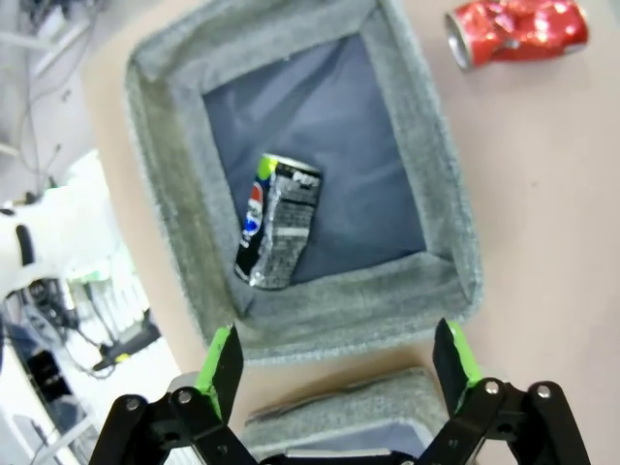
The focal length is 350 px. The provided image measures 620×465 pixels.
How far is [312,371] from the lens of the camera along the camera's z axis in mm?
346

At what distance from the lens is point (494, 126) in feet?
0.881

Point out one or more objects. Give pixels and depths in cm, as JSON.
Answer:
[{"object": "red can", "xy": [516, 28], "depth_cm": 21.2}]

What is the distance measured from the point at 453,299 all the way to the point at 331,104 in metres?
0.193

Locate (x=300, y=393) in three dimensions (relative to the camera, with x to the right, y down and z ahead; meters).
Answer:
(-0.014, 0.163, 0.354)

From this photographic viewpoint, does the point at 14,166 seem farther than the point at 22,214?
Yes

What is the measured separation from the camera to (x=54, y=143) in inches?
51.06

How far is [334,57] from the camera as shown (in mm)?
287

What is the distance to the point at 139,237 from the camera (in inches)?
14.57

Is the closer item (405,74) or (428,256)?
(405,74)

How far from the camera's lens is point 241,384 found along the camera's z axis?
370mm

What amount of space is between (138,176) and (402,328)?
31.5cm

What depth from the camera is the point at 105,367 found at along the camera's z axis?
59.3cm

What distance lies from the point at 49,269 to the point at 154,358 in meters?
0.253

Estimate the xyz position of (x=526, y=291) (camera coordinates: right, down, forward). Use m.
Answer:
(0.198, 0.047, 0.285)

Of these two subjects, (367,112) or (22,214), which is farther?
(22,214)

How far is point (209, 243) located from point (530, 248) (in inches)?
11.64

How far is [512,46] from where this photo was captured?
22.3 cm
